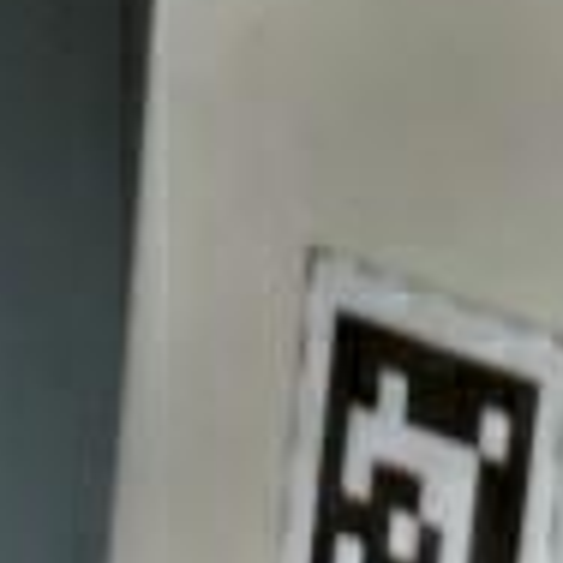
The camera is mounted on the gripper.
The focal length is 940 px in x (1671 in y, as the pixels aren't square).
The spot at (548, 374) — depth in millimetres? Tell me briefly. 87 mm or so.
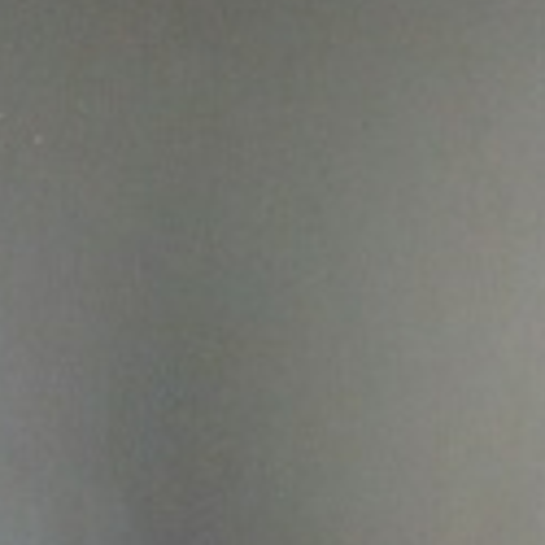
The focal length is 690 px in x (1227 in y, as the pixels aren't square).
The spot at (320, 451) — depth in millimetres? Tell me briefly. 200 mm or so.
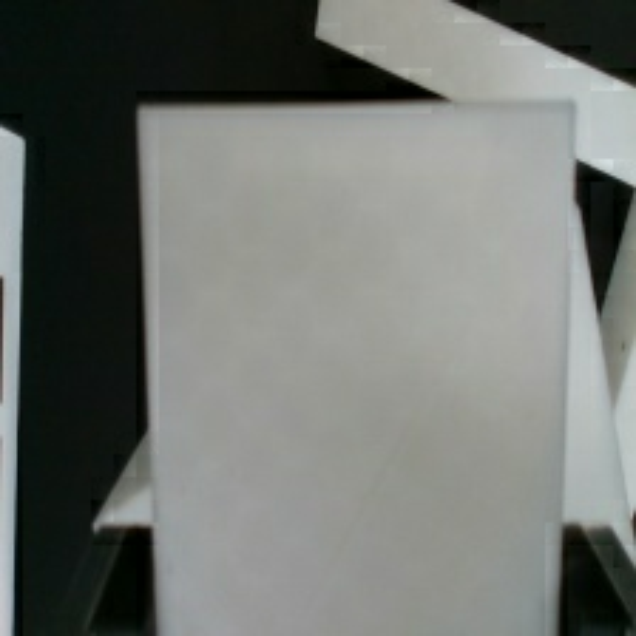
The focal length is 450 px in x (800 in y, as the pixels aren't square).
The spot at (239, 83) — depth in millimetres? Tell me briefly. 221 mm or so.
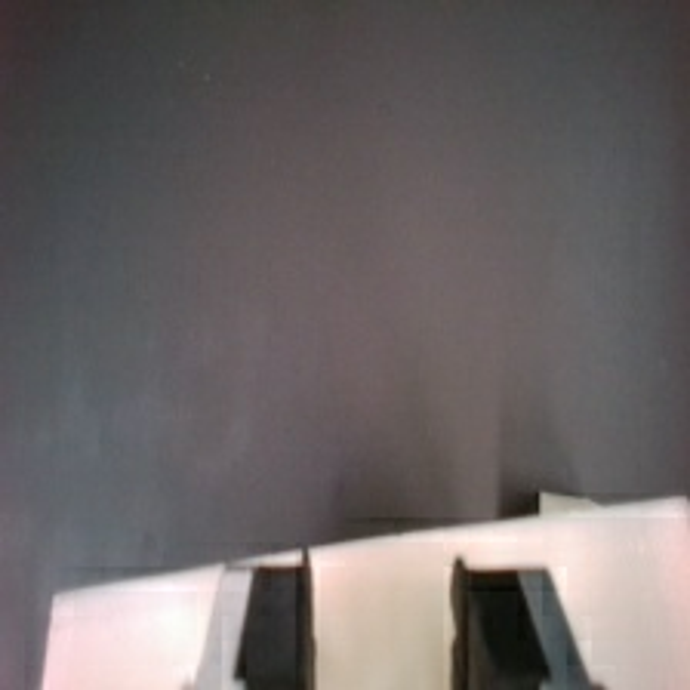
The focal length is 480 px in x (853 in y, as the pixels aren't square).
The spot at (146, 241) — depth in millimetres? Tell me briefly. 211 mm or so.
